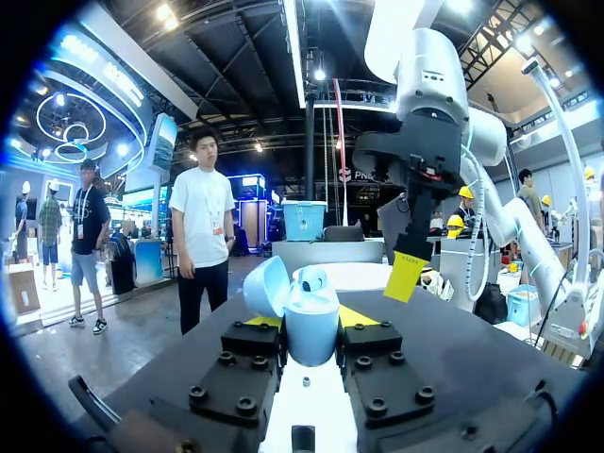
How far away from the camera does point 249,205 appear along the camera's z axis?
5371 mm

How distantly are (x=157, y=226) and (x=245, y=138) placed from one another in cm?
375.6

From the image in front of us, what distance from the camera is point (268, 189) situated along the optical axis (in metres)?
5.741

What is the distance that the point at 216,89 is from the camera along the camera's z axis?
3.363 metres

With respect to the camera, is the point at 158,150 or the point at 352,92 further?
the point at 352,92

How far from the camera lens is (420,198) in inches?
6.10

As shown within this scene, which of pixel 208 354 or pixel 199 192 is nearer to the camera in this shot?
pixel 208 354

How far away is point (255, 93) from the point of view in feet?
12.117

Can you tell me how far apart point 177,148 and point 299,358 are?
7018mm

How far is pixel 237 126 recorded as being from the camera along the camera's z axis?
499.1 cm

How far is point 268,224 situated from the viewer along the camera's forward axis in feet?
17.659

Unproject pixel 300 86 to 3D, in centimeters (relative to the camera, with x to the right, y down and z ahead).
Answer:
(-16.1, -222.2, 246.5)

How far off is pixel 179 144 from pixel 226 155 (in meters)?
1.715

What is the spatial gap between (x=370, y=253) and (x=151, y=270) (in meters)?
3.011

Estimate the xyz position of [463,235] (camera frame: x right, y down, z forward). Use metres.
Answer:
(1.591, 0.046, 1.626)

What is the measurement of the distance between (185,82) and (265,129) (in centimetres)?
274.4

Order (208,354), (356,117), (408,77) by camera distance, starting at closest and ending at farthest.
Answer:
(408,77)
(208,354)
(356,117)

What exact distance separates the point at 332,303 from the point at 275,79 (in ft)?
14.855

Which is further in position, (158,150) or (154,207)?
(154,207)

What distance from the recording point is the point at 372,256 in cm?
143.9

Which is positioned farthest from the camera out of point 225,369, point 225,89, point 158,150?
point 225,89

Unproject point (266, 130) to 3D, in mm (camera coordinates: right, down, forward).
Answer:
(-1287, -2904, 5142)

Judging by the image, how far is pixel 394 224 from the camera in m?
1.131
